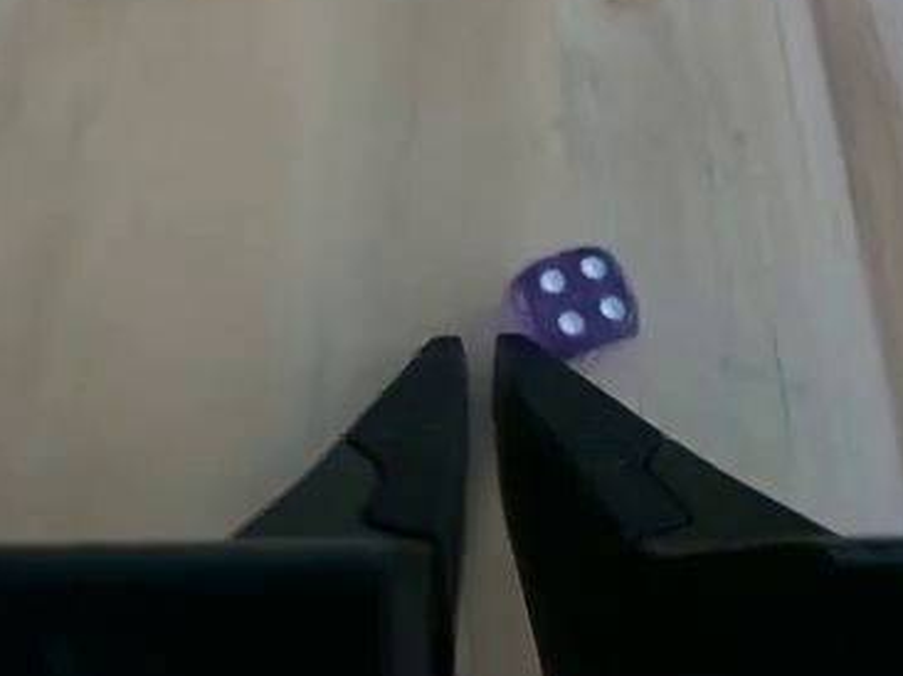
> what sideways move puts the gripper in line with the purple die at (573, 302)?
0.4 in right
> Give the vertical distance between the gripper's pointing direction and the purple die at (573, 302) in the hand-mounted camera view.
0.4 in up
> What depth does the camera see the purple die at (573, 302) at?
around 4.2 in
